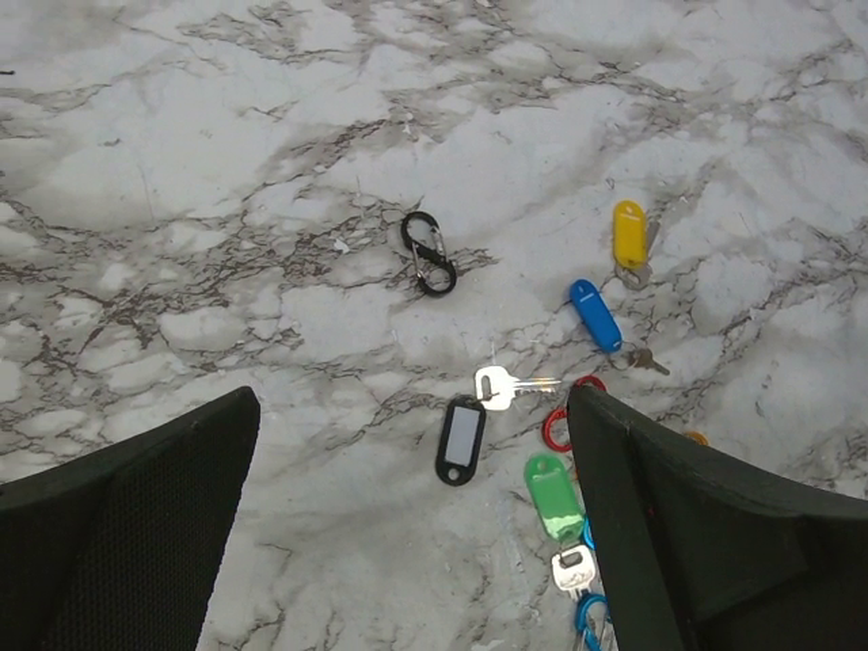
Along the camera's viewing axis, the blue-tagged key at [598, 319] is 319 millimetres out.
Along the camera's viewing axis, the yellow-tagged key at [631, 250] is 338 millimetres out.
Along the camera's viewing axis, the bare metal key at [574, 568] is 288 millimetres out.
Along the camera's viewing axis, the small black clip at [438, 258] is 300 millimetres out.
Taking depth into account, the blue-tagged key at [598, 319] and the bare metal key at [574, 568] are 142 millimetres apart.
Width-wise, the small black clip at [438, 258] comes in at 19 millimetres.
